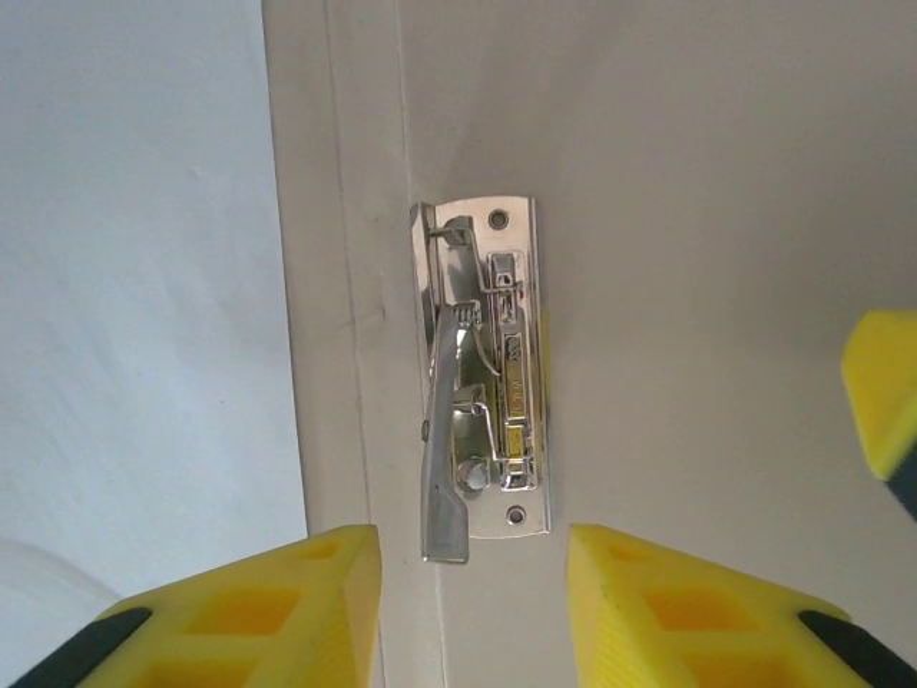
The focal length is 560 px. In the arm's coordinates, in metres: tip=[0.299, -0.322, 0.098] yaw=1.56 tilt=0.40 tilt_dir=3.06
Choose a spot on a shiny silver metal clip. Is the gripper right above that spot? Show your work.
Shiny silver metal clip: pixel (476, 247)
Where the gripper would land: (466, 452)
Gap right in the image ≈ 0.003 m
Gap up in the image ≈ 0.061 m
Image right, in the arm's axes = (cos(yaw), sin(yaw)) = (cos(1.56), sin(1.56)) = (0.011, 1.000)
Image up, in the arm's axes = (-sin(yaw), cos(yaw)) = (-1.000, 0.011)
Move = gap right × image right + gap up × image up = 0.003 × (0.011, 1.000) + 0.061 × (-1.000, 0.011) = (-0.061, 0.004) m
Target = tip + move = (0.299, -0.322) + (-0.061, 0.004) = (0.238, -0.318) m
Distance to move = √((-0.061)² + 0.004²) = 0.061 m
Lined up (within 0.02 m)? 0.061 ≥ 0.02, so no
